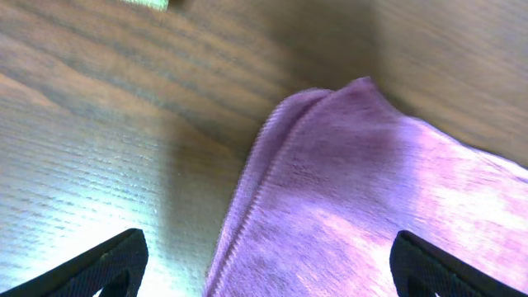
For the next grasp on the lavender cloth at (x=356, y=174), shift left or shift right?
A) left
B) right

B) right

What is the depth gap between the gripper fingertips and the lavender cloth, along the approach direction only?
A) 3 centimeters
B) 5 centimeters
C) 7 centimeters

C) 7 centimeters

